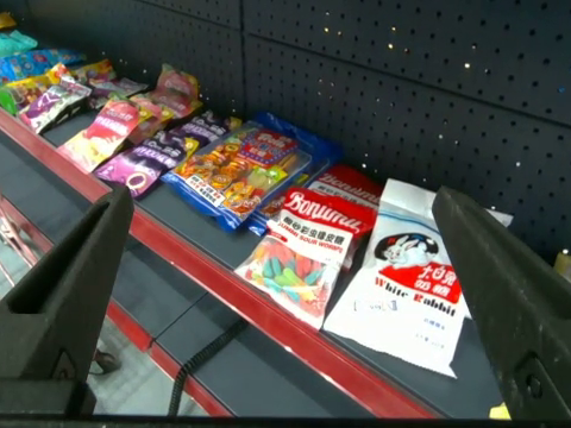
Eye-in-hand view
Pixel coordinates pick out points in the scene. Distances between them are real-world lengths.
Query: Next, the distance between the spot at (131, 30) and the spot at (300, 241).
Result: Straight line: 64.2 cm.
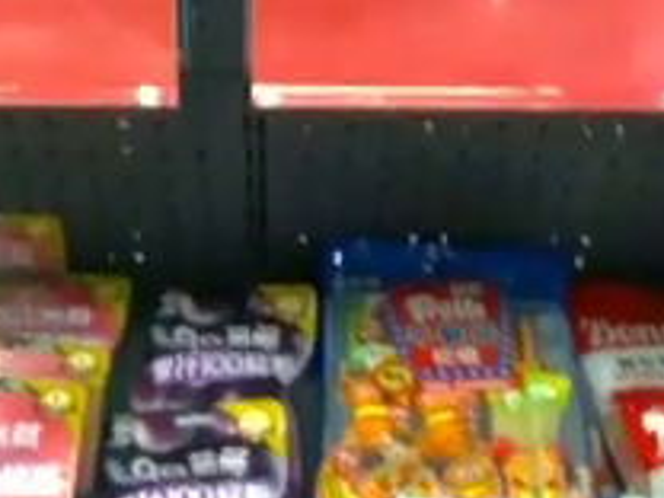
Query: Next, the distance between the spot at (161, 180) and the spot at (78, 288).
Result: Straight line: 9.5 cm.
